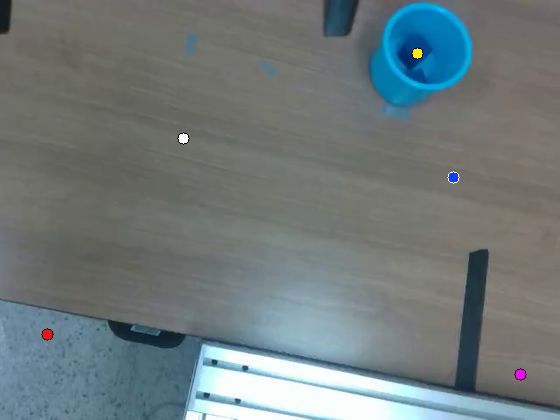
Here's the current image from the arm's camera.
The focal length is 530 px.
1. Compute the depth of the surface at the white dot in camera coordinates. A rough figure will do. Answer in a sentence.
It's about 0.60 m away.
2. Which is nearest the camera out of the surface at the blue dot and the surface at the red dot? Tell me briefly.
Looks like the surface at the blue dot.
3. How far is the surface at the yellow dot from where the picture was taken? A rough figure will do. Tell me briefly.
About 0.62 m from the camera.
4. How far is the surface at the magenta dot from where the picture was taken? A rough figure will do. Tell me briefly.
0.60 m or so.
